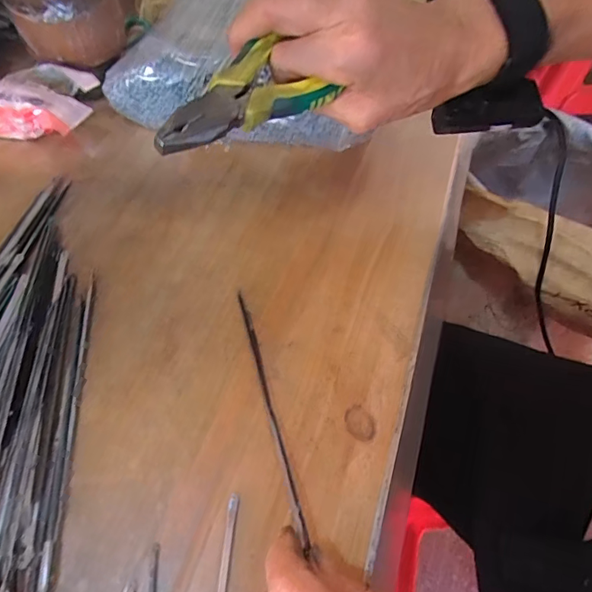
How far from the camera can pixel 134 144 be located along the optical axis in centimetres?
38.7

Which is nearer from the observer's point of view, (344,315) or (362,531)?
(362,531)

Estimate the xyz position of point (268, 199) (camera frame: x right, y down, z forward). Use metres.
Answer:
(-0.023, -0.080, 0.364)

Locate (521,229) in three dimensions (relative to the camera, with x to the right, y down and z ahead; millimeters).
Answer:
(232, -69, 455)

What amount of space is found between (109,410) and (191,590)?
10.5 cm

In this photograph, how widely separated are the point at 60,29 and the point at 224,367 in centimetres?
30.0

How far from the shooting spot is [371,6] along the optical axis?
21.2 centimetres

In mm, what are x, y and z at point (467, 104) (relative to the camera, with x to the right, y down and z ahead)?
(113, -127, 288)

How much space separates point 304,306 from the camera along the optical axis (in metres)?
0.32

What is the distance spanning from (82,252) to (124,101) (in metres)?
0.14

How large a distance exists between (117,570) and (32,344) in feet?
0.45

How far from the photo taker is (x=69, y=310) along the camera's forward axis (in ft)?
0.97

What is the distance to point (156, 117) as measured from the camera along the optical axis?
37.7 cm

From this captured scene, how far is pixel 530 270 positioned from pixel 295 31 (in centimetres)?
34.3

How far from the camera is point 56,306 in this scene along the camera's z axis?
0.972 ft

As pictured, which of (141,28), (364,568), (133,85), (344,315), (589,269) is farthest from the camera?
(141,28)

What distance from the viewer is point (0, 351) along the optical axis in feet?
0.89

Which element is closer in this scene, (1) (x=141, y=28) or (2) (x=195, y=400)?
(2) (x=195, y=400)

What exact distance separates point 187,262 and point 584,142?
59.9 centimetres

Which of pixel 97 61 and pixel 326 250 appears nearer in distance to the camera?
pixel 326 250

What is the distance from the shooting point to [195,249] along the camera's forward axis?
330 mm

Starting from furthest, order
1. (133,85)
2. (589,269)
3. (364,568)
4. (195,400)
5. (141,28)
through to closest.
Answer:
(141,28) → (589,269) → (133,85) → (195,400) → (364,568)

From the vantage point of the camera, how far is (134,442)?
25.9 centimetres
